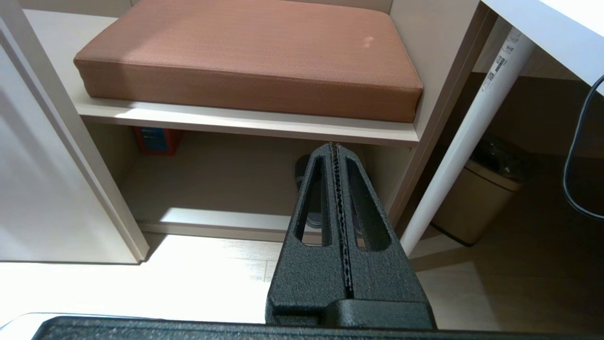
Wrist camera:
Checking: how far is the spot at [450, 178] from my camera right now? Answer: 582 millimetres.
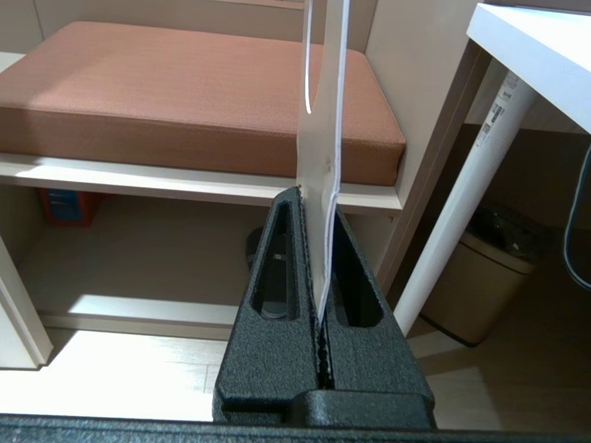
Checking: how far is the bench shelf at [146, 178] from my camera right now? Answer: 622 millimetres.
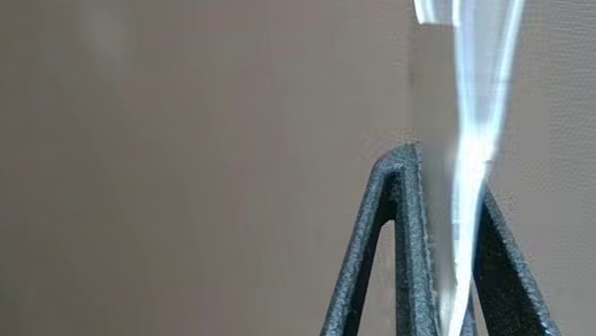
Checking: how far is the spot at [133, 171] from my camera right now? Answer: 424 millimetres.
